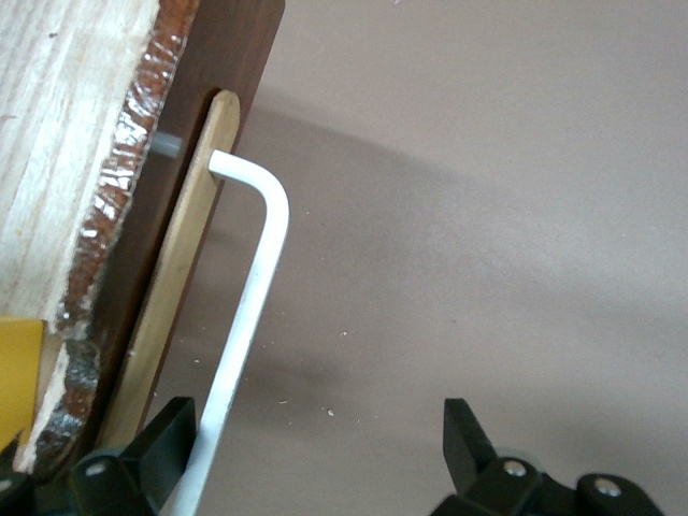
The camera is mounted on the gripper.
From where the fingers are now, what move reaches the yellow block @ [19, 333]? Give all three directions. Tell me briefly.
Should be 10.3 centimeters left, 3.9 centimeters up and 1.8 centimeters back.

